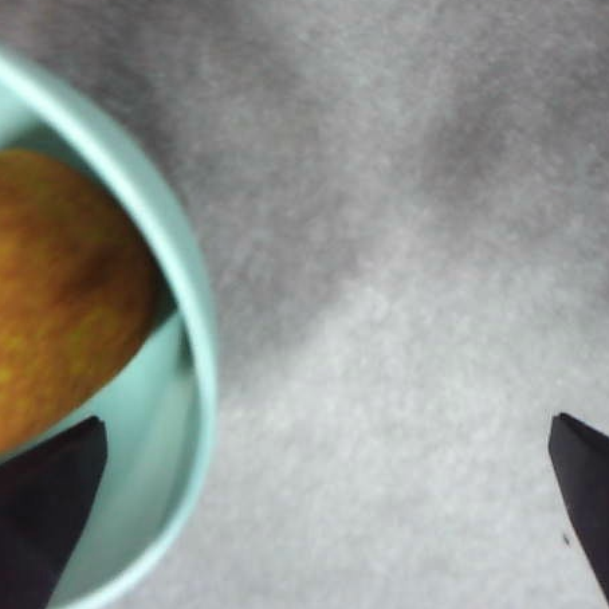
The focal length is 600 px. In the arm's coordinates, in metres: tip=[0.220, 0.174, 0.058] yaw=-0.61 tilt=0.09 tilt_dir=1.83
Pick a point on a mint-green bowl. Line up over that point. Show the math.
Mint-green bowl: at (199, 346)
Spot straight below the gripper: (341, 357)
Offset right in the image ≈ -0.020 m
Offset up in the image ≈ 0.029 m
Image right, in the arm's axes = (cos(yaw), sin(yaw)) = (cos(-0.61), sin(-0.61)) = (0.820, -0.573)
Image up, in the arm's axes = (-sin(yaw), cos(yaw)) = (0.573, 0.820)
Move = offset right × image right + offset up × image up = -0.020 × (0.820, -0.573) + 0.029 × (0.573, 0.820) = (0.000, 0.035) m
Target = tip + move = (0.220, 0.174) + (0.000, 0.035) = (0.220, 0.209) m
Distance to move = √(0.000² + 0.035²) = 0.035 m
Already lined up (within 0.02 m)? 0.035 ≥ 0.02, so no
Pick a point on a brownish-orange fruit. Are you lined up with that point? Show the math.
Brownish-orange fruit: at (2, 306)
Spot straight below the gripper: (341, 357)
Offset right in the image ≈ -0.058 m
Offset up in the image ≈ 0.029 m
Image right, in the arm's axes = (cos(yaw), sin(yaw)) = (cos(-0.61), sin(-0.61)) = (0.820, -0.573)
Image up, in the arm's axes = (-sin(yaw), cos(yaw)) = (0.573, 0.820)
Move = offset right × image right + offset up × image up = -0.058 × (0.820, -0.573) + 0.029 × (0.573, 0.820) = (-0.031, 0.057) m
Target = tip + move = (0.220, 0.174) + (-0.031, 0.057) = (0.189, 0.231) m
Distance to move = √((-0.031)² + 0.057²) = 0.065 m
Lined up (within 0.02 m)? 0.065 ≥ 0.02, so no
